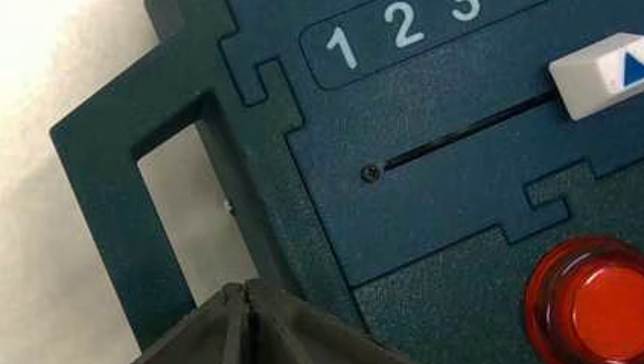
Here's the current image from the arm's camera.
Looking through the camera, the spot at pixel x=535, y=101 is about 160 millimeters away.
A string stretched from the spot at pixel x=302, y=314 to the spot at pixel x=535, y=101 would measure 80 millimeters.
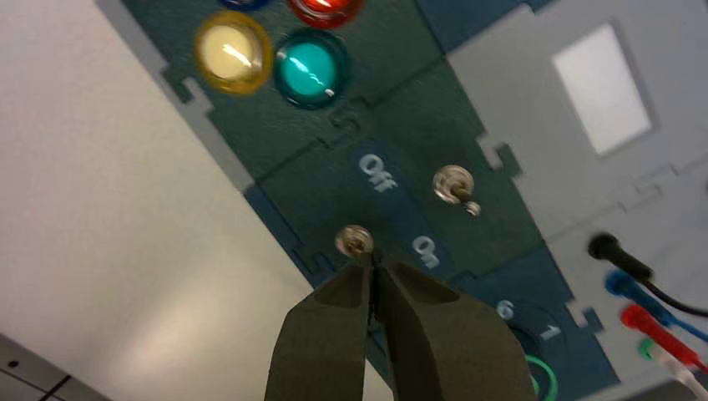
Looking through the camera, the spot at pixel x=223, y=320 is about 293 millimeters away.
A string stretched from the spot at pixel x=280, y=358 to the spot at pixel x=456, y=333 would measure 37 millimeters.
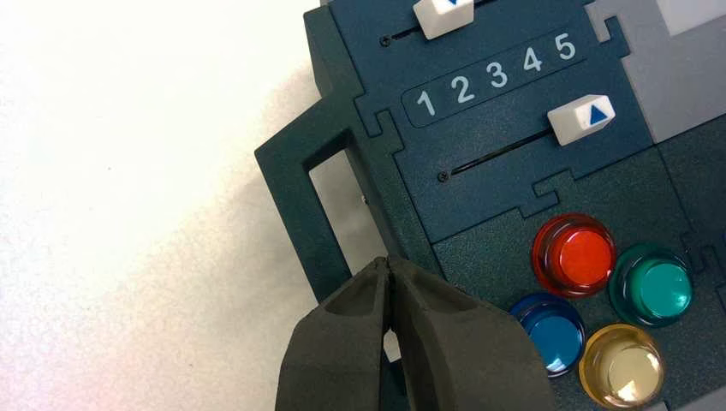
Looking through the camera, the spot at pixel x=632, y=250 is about 143 millimeters away.
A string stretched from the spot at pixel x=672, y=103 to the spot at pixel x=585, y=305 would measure 88 millimeters.
